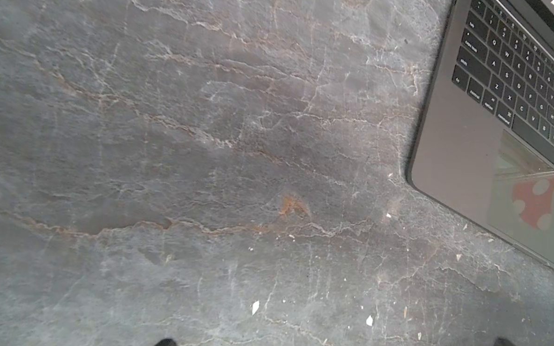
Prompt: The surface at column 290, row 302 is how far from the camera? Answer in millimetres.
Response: It's 187 millimetres away.

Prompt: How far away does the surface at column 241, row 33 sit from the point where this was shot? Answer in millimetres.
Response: I'd say 197 millimetres.

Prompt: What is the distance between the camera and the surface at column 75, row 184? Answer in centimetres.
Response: Around 16.5 centimetres.

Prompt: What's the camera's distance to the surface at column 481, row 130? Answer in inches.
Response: Looks like 9.6 inches.

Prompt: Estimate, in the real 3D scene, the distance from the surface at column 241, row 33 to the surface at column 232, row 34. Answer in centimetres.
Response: Somewhere around 0.6 centimetres.

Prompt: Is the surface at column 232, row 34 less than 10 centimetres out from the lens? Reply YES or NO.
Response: NO.

